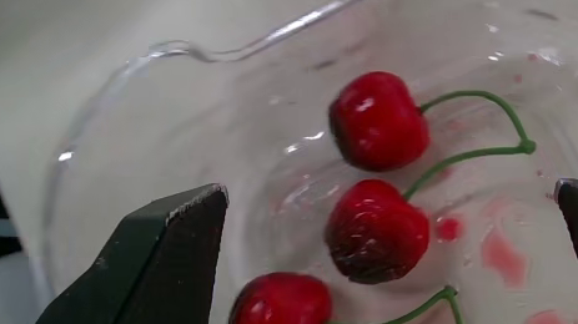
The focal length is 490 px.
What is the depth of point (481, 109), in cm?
16.1
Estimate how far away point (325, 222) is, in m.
0.167
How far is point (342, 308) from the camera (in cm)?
16.2
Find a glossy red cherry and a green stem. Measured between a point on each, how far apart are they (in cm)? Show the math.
Glossy red cherry: pixel (380, 128), depth ≈ 14.4 cm
Green stem: pixel (450, 293), depth ≈ 15.3 cm
Difference across the image ≈ 5.6 cm
Depth difference = 15.3 − 14.4 = 0.9 cm
Distance = √(difference across the image² + depth difference²) = √(5.6² + 0.9²) = 5.7 cm
